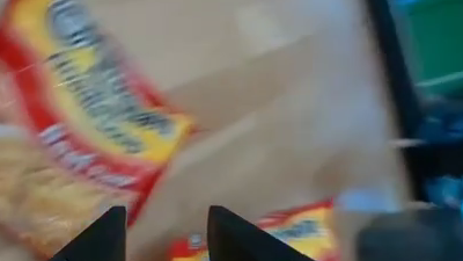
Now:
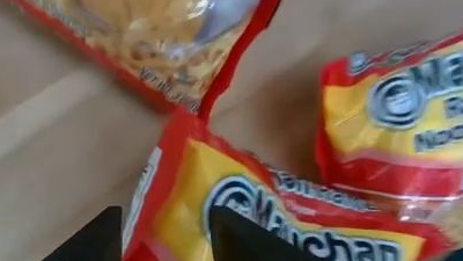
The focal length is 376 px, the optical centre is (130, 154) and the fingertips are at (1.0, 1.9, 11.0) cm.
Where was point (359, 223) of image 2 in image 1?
out of view
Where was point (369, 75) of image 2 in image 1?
[202, 251]
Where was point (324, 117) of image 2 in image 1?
out of view
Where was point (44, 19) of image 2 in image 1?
out of view
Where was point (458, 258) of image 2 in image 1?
out of view
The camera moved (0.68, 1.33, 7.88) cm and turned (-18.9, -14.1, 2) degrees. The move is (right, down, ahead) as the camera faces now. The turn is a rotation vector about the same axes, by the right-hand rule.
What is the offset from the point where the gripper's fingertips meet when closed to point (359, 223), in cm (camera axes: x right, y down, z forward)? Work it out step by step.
Same point in image 1: out of view, so can't triangulate
Estimated depth ≈ 14.6 cm
Right of the camera = (x − centre x) × depth ÷ focal length = (359 − 130) × 14.6 ÷ 376 = 8.9 cm
Down from the camera = (y − centre y) × depth ÷ focal length = (223 − 154) × 14.6 ÷ 376 = 2.7 cm
From the fingertips = (right, down, depth) − fingertips = (8.9, 2.7, 14.6) − (1.0, 1.9, 11.0) = (7.9, 0.8, 3.6) cm
Would closing now pinch that exact spot? no
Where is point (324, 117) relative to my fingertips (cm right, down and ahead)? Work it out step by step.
Same point in image 1: out of view, so can't triangulate
Estimated depth ≈ 15.5 cm
Right of the camera = (x − centre x) × depth ÷ focal length = (324 − 130) × 15.5 ÷ 376 = 8.0 cm
Down from the camera = (y − centre y) × depth ÷ focal length = (117 − 154) × 15.5 ÷ 376 = -1.5 cm
From the fingertips = (right, down, depth) − fingertips = (8.0, -1.5, 15.5) − (1.0, 1.9, 11.0) = (7.0, -3.4, 4.5) cm
Would closing now pinch that exact spot? no
